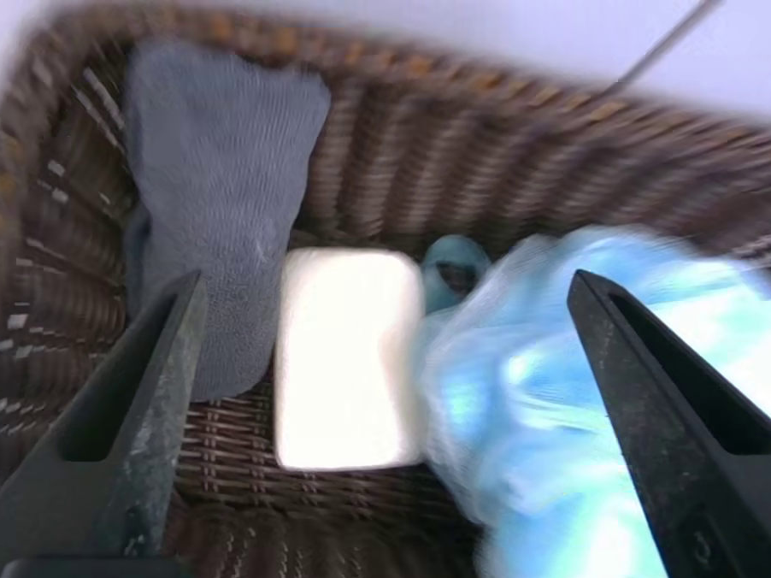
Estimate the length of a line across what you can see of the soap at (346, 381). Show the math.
Actual size ≈ 10.0 cm
Edges: (345, 470), (350, 248)
Apparent size = √((350 - 345)² + (470 - 248)²) = 222 px
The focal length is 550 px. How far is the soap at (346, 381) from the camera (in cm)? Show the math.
Depth = focal length · actual size / apparent size = 550 · 10.0 / 222 = 24.8 cm
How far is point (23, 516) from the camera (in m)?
0.07
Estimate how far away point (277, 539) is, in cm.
22.1
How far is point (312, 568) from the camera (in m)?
0.21
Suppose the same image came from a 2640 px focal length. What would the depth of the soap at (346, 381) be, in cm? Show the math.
Depth = focal length · actual size / apparent size = 2640 · 10.0 / 222 = 118.9 cm
